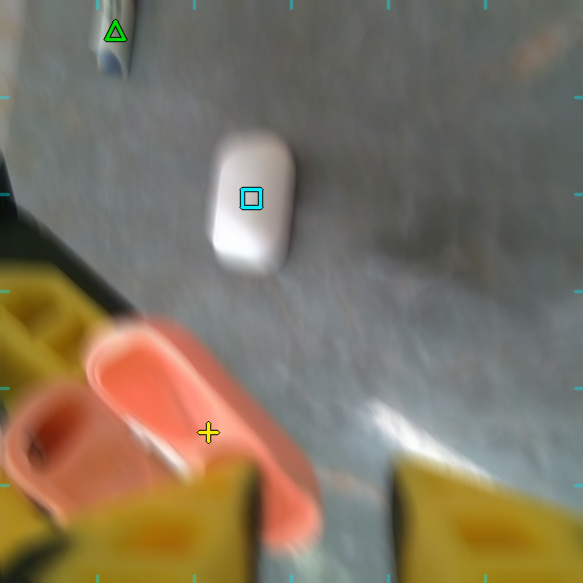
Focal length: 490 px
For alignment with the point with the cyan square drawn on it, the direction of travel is left.
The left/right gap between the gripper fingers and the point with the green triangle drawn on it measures 14 cm to the left.
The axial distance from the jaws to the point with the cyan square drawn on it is 15 cm.
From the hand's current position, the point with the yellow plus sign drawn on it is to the left.
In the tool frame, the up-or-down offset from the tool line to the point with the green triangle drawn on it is 9 cm up.
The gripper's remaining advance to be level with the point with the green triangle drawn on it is 30 cm.
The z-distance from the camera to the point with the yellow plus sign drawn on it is 10 cm.
